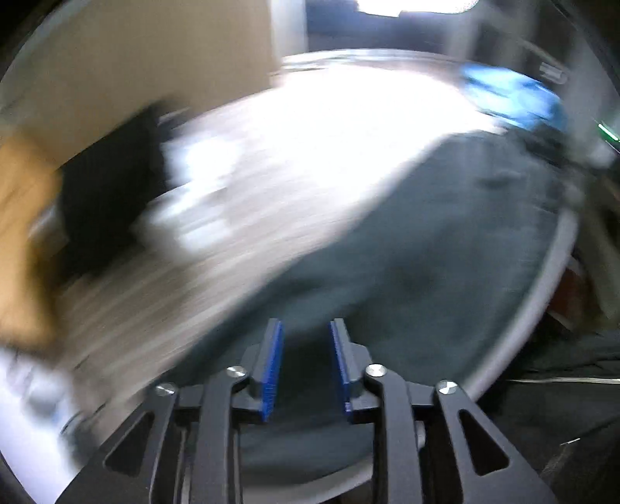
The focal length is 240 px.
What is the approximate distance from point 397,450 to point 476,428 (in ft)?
0.09

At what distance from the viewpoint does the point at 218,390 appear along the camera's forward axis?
6.2 centimetres

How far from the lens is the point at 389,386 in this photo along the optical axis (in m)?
0.07

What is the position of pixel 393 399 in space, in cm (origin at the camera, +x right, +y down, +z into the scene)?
(2.6, 4.3, 6.0)

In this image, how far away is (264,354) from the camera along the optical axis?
0.277 feet

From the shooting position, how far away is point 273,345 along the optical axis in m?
0.09

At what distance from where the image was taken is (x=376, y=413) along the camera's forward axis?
0.06 meters

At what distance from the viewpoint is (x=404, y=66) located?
48.1 centimetres

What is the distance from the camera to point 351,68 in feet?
1.51

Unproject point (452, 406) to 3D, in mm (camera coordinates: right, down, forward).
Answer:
(44, 45, 52)

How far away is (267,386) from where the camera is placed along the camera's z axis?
70 mm

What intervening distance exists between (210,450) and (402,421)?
0.05 meters

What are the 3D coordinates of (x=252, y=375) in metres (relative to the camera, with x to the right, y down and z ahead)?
(-0.019, 0.039, 0.071)

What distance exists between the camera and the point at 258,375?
7.2 centimetres
